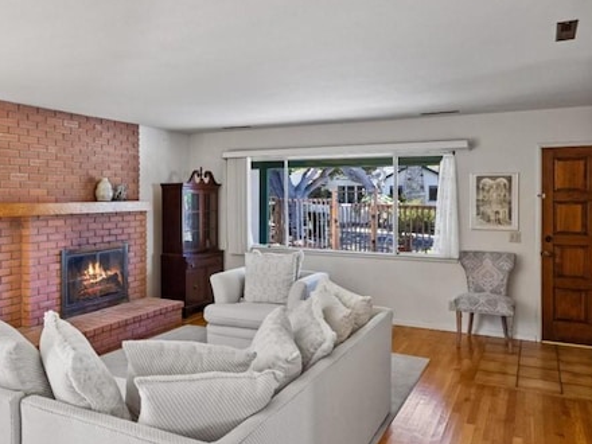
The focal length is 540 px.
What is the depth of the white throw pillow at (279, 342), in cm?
229.9
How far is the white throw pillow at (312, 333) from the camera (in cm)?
255.5
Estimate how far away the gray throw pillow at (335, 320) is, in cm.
288.9
